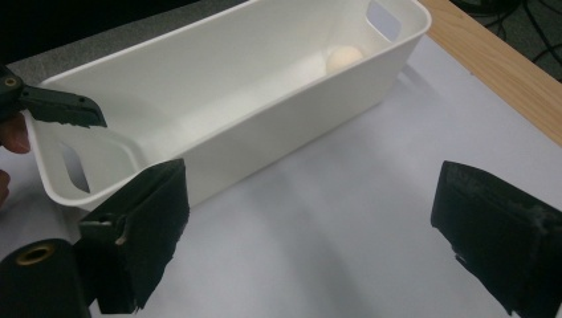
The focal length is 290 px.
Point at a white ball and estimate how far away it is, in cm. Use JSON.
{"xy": [346, 56], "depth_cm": 30.9}
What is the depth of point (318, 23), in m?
0.282
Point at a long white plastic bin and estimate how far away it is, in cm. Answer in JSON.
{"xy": [222, 94], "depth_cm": 28.4}
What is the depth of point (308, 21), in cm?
27.2
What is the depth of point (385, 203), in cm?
24.8
